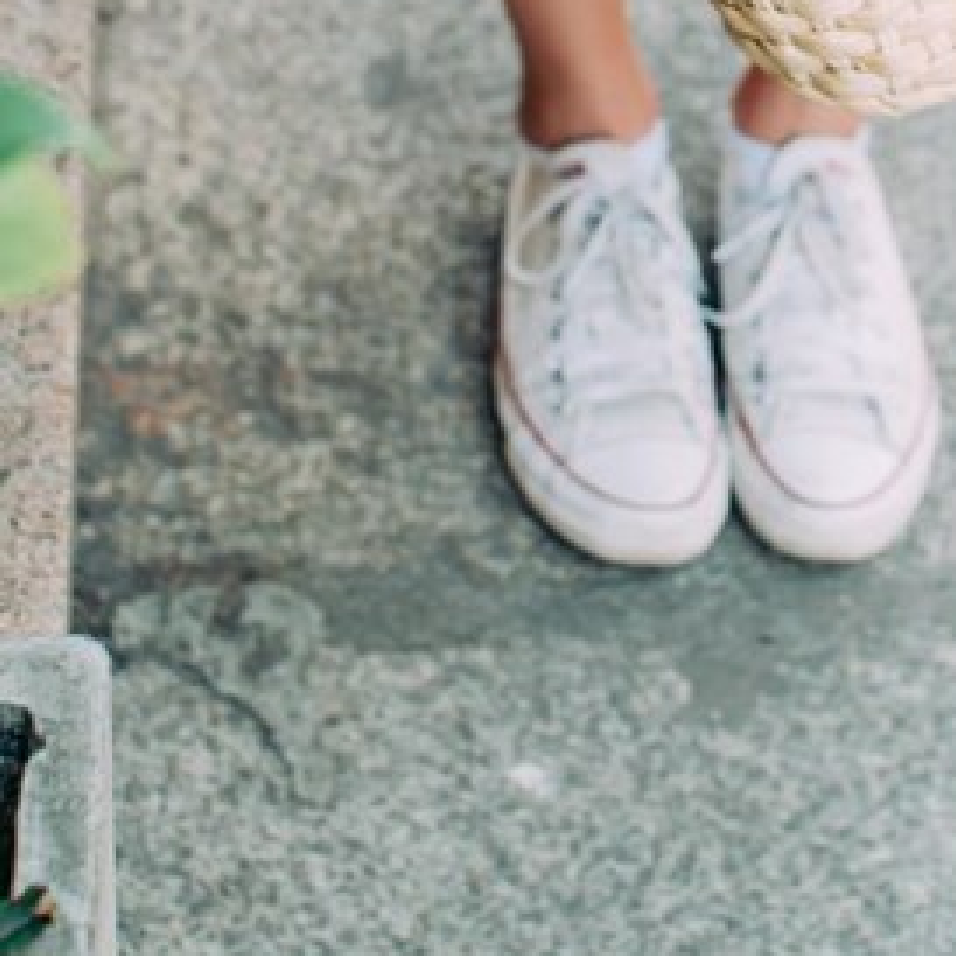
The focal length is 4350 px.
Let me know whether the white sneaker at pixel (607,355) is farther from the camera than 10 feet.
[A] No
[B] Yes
[A]
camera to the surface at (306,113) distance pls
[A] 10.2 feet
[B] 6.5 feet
[B]
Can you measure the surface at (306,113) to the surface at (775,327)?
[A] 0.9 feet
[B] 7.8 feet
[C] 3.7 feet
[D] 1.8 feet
[A]
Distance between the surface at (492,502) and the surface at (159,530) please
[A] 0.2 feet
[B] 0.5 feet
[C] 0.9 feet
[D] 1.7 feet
[B]
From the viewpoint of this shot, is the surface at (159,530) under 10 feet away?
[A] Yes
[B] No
[A]
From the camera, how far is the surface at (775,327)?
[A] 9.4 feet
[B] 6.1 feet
[B]
